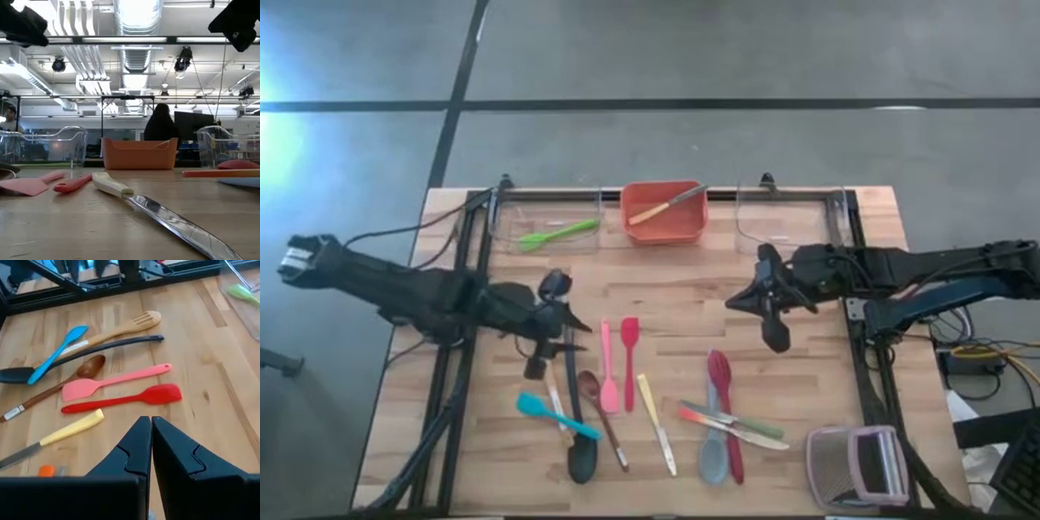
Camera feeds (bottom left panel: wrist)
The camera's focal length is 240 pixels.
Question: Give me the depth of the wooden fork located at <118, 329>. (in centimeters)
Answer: about 52.2 cm

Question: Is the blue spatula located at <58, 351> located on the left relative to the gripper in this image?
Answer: yes

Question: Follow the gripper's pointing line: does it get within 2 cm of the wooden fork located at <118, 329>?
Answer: no

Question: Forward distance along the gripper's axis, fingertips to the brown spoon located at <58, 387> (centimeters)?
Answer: about 32.1 cm

